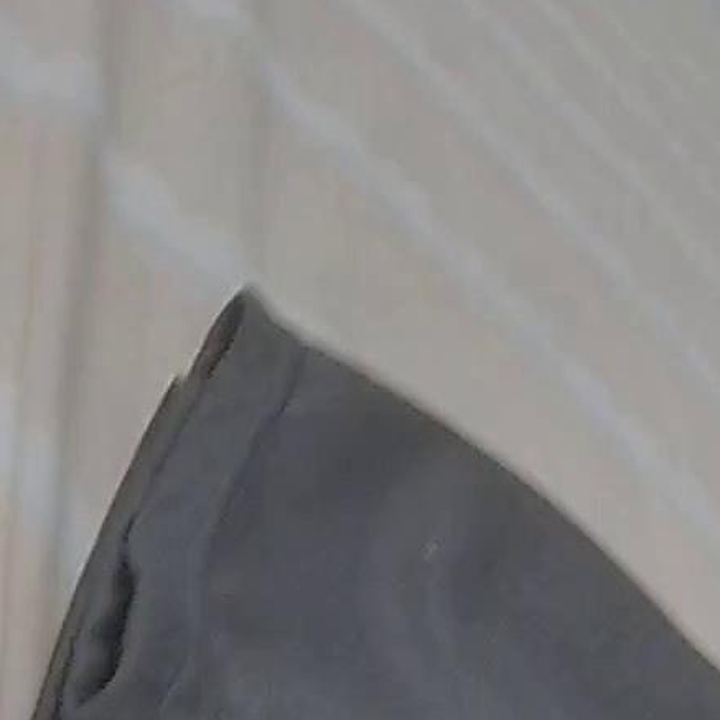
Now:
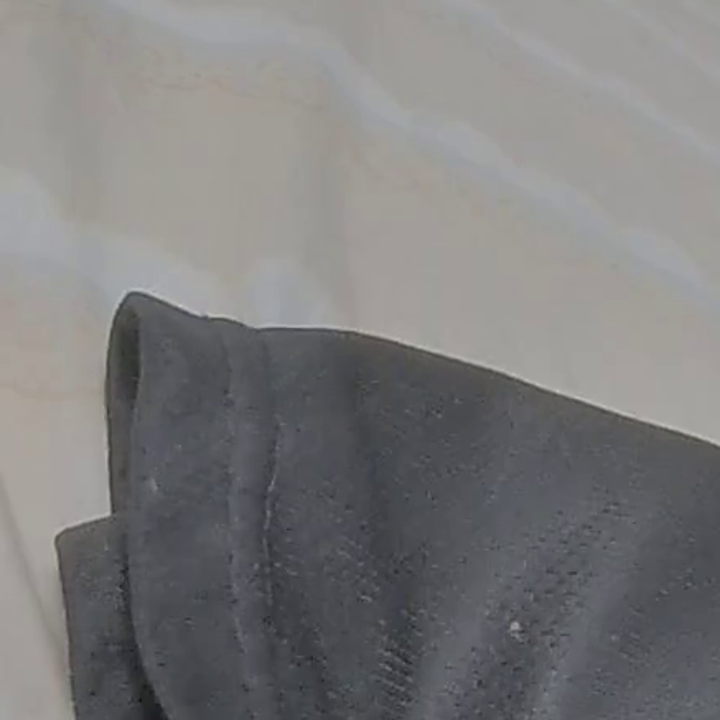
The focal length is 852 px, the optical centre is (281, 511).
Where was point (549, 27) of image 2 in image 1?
[570, 182]
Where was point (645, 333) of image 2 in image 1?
[546, 426]
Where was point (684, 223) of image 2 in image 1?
[613, 360]
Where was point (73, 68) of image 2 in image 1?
[220, 127]
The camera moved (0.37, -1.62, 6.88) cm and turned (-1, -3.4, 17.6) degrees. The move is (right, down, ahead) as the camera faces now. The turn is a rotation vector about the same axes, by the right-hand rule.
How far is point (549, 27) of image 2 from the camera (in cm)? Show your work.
Same point in image 1: (570, 182)
Lens distortion: too large to triangulate
Estimated depth ~ 23.4 cm
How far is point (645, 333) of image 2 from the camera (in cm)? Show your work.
Same point in image 1: (546, 426)
Lens distortion: too large to triangulate
Estimated depth ~ 16.6 cm
